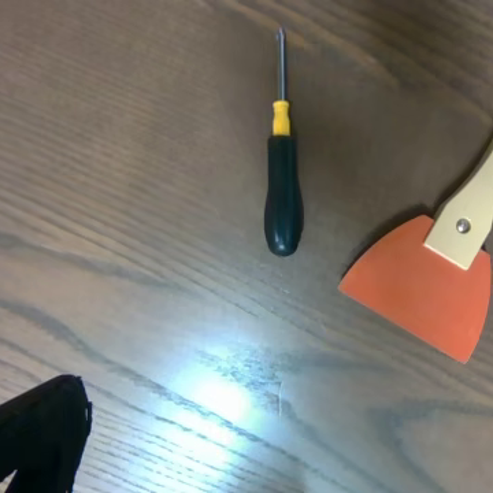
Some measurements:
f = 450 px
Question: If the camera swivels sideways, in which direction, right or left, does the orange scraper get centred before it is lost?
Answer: Right.

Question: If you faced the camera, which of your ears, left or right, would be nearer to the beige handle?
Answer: Left.

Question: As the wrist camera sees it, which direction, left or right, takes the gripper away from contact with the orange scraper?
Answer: Left.

